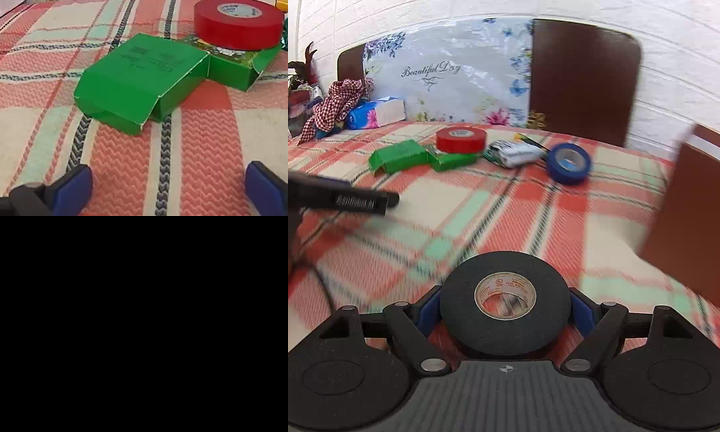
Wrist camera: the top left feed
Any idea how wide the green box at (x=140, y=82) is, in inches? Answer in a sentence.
Side to side, the width of the green box at (x=140, y=82) is about 3.2 inches.
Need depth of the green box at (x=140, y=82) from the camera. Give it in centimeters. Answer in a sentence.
From the viewpoint of this photo, the green box at (x=140, y=82) is 18.9 centimeters away.
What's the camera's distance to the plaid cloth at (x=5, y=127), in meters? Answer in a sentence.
The estimated depth of the plaid cloth at (x=5, y=127) from the camera is 0.194 meters.
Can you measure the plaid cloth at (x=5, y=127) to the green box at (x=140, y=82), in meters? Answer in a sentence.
The vector from the plaid cloth at (x=5, y=127) to the green box at (x=140, y=82) has a length of 0.097 meters.
